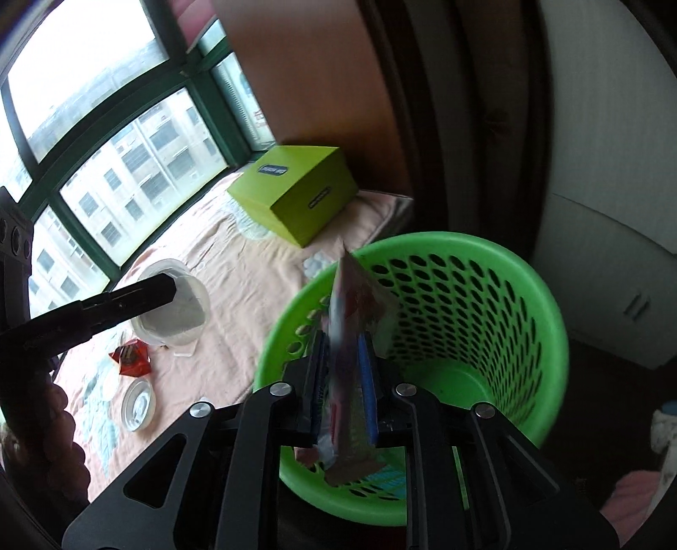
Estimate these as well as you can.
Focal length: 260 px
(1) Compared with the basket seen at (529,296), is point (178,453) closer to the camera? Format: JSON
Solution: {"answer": true}
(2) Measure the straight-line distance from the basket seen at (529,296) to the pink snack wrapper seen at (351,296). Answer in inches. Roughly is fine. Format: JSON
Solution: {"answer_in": 6}
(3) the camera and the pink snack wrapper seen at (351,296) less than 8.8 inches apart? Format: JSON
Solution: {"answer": true}
